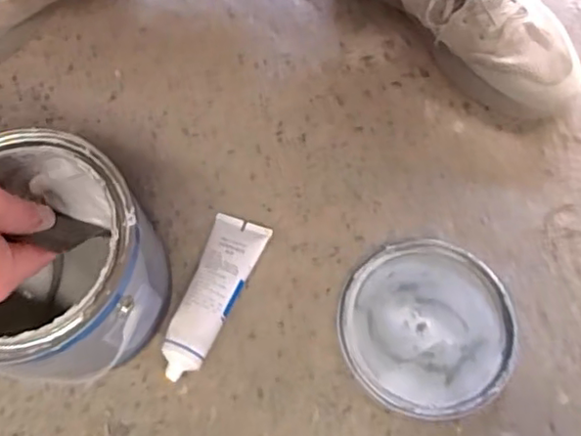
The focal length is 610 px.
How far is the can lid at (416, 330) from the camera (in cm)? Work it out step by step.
Edges: (426, 239), (426, 420)
Actual size ≈ 15.3 cm
Apparent size = 420 - 239 = 181 px
Depth = focal length · actual size / apparent size = 610 · 15.3 / 181 = 51.6 cm
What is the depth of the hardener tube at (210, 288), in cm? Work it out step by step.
Edges: (246, 221), (167, 379)
Actual size ≈ 15.1 cm
Apparent size = √((246 - 167)² + (379 - 221)²) = 177 px
Depth = focal length · actual size / apparent size = 610 · 15.1 / 177 = 52.0 cm
